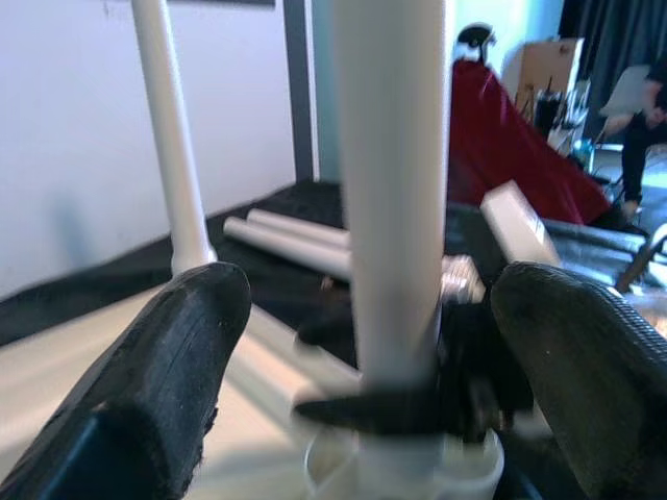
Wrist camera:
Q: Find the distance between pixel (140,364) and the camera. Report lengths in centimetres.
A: 6.1 centimetres
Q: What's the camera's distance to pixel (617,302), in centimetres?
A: 7.2 centimetres
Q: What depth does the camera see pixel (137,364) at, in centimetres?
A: 6.1 centimetres
